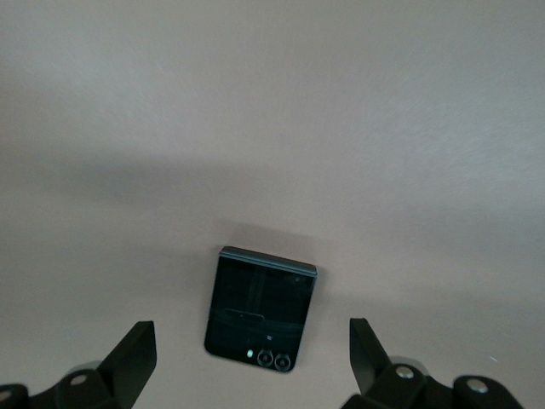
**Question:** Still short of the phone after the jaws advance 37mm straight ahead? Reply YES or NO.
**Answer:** YES

